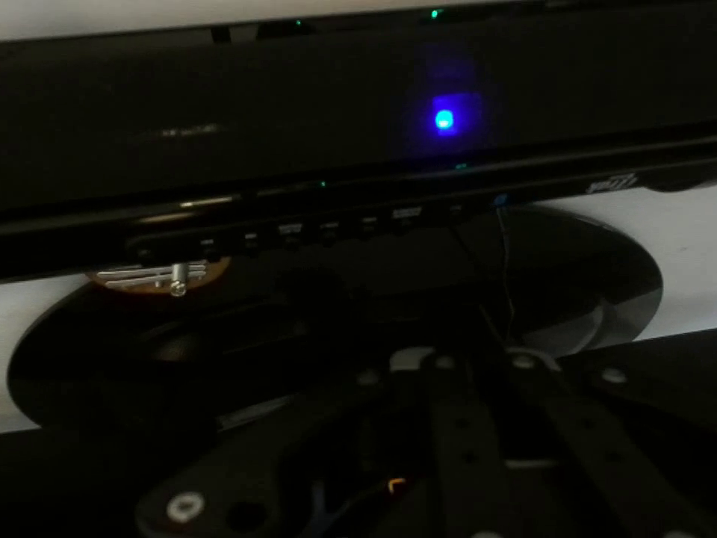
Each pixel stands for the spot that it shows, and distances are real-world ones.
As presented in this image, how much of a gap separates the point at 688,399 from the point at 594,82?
0.421ft

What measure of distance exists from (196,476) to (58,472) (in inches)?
8.71

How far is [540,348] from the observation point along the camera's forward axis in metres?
0.37

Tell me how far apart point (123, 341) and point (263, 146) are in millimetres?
171

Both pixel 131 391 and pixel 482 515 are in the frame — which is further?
pixel 131 391

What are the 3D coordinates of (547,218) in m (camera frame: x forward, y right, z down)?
(0.314, 0.108, -0.029)

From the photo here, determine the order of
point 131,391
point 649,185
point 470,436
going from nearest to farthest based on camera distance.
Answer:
point 470,436
point 649,185
point 131,391

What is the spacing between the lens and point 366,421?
11.9 cm

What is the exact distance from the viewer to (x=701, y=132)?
0.652 feet

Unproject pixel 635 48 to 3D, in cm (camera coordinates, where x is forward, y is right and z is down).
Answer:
(20.3, 10.2, -8.1)

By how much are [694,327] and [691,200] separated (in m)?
0.14

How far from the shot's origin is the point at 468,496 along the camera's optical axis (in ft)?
0.26

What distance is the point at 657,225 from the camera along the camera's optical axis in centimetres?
34.6

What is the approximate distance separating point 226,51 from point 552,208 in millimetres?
209

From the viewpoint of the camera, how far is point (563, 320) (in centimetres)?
36.3

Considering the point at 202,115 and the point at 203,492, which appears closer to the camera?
the point at 203,492

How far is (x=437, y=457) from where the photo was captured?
3.52 inches

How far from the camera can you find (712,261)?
38.1cm

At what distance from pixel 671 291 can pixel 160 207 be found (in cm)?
36.4

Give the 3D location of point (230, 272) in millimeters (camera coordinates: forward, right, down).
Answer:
(282, -66, 2)

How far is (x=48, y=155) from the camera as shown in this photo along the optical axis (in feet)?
0.55

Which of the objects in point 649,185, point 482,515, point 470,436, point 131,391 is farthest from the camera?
point 131,391

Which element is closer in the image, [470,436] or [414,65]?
[470,436]
